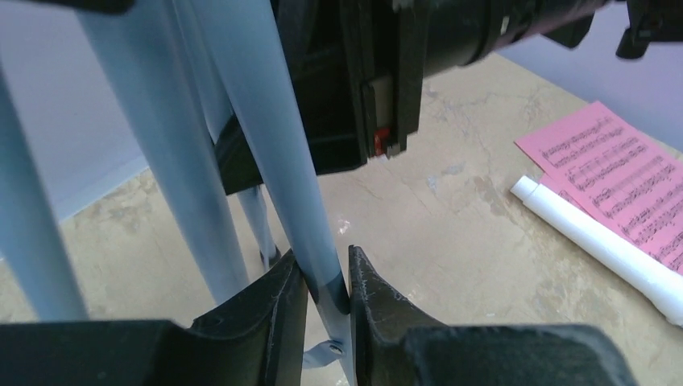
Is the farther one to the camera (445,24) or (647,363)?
(647,363)

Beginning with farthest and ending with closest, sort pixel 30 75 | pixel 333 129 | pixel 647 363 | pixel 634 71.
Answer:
1. pixel 634 71
2. pixel 647 363
3. pixel 30 75
4. pixel 333 129

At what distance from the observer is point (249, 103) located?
0.077 metres

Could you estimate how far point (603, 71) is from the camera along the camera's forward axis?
0.532 metres

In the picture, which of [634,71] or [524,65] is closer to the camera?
[634,71]

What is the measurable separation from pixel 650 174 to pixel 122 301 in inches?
25.93

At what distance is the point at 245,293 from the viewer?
9.2 centimetres

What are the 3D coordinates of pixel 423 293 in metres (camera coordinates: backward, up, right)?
(-0.343, -0.097, 0.076)

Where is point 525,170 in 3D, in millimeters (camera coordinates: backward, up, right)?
(-452, 33, 235)

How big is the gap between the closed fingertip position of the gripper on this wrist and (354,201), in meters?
0.245

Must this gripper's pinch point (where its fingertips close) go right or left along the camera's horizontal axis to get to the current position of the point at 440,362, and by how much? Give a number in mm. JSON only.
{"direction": "right", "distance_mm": 17}

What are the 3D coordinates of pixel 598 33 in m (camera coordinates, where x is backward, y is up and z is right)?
(-0.508, 0.242, 0.374)

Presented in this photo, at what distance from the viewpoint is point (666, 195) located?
1.509 ft

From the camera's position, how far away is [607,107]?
552 millimetres

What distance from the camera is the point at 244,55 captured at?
71 mm

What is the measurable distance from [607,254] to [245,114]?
0.426 meters

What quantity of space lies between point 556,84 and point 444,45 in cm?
56.5

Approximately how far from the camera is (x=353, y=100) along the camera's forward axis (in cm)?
13.1

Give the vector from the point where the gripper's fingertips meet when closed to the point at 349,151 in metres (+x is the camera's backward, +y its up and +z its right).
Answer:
(-0.015, 0.045, 0.009)

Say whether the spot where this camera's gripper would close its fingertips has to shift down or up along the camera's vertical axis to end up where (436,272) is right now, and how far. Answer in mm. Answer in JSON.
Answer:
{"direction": "down", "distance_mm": 55}

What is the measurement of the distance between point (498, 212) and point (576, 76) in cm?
32.4

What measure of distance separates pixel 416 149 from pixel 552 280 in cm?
21.6

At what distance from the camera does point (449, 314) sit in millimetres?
336

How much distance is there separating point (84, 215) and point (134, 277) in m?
0.090

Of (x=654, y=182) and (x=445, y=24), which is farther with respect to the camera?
(x=654, y=182)

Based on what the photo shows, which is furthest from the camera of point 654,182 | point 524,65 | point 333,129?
point 524,65

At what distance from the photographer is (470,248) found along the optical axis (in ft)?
1.243
